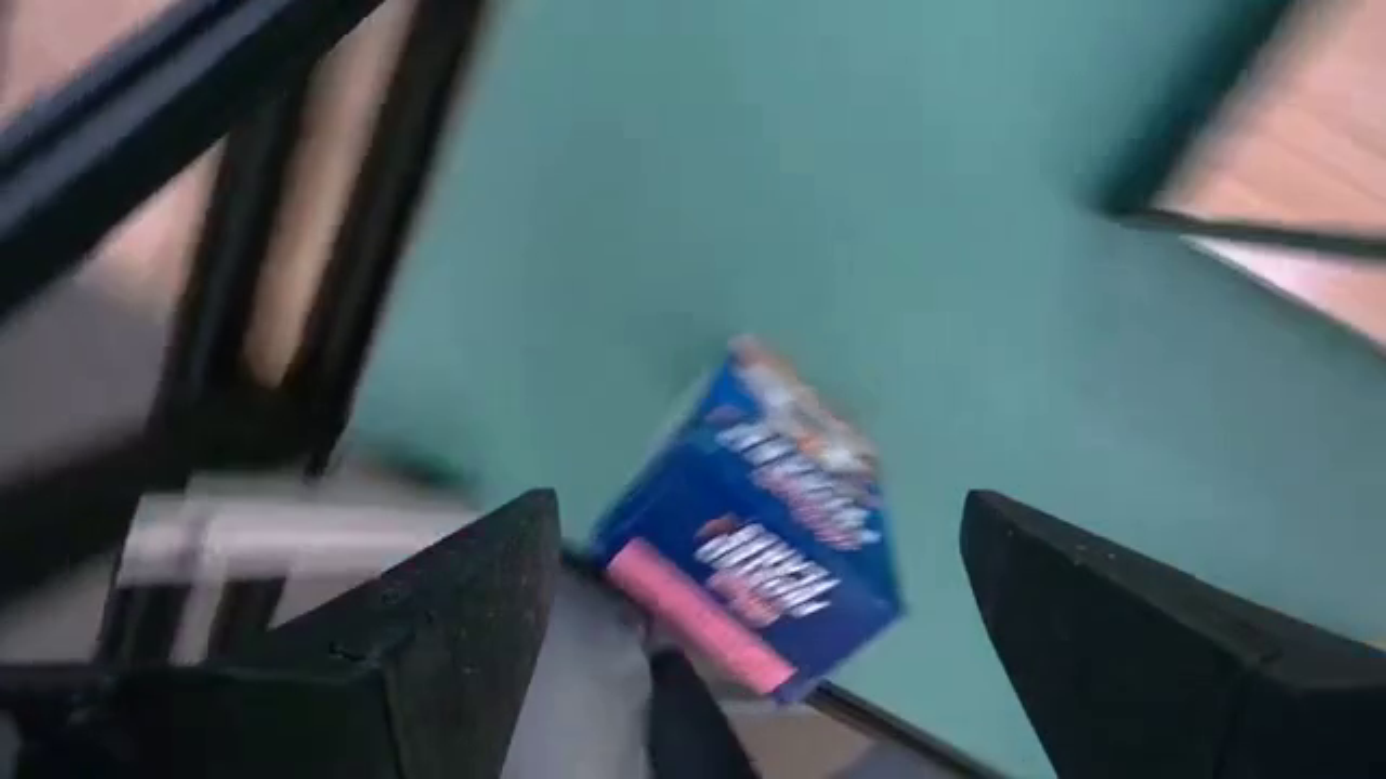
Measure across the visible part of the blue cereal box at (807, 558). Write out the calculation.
Real size ≈ 7.1 cm
Edge pixels: (663, 444), (887, 622)
Apparent size = √((887 − 663)² + (622 − 444)²) = 286 px
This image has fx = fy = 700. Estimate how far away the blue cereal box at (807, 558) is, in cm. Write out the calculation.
Distance from the camera = focal length × real size / apparent size = 700 × 7.1 / 286 = 17.4 cm
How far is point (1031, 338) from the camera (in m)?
0.270
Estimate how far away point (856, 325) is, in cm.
28.2
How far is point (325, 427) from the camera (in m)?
0.296
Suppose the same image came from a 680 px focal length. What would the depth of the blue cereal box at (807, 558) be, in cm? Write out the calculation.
Distance from the camera = focal length × real size / apparent size = 680 × 7.1 / 286 = 16.9 cm
